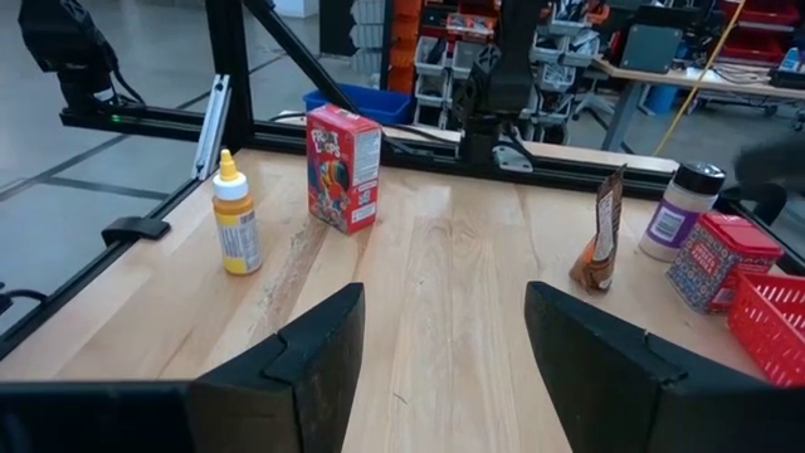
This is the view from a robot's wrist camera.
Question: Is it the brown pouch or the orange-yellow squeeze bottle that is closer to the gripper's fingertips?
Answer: orange-yellow squeeze bottle

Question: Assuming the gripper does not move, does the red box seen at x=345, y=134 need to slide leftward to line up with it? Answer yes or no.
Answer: No.

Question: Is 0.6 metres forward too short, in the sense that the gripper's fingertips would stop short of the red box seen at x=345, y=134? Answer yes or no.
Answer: No.

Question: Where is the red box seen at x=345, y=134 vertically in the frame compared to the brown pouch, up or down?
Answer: up

